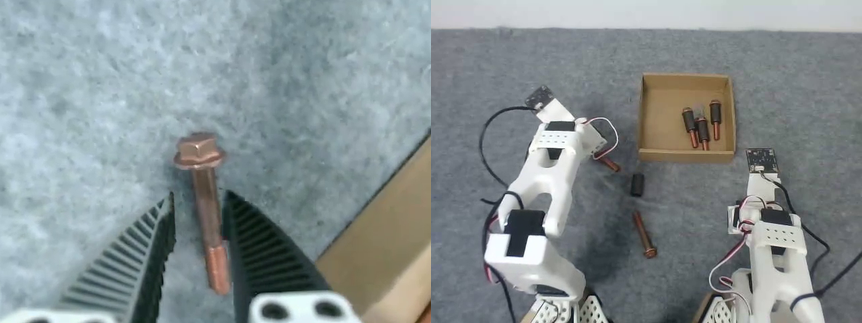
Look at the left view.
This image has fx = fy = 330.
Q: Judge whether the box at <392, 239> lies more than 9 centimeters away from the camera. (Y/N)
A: Y.
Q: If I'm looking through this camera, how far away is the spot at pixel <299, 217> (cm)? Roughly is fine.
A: 16 centimeters.
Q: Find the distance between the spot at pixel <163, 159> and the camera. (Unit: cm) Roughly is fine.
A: 14 centimeters.
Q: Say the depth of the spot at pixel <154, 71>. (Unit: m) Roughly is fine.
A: 0.13 meters.
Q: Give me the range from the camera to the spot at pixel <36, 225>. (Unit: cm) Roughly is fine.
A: 13 centimeters.
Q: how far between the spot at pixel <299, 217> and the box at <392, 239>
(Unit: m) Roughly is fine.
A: 0.04 meters.
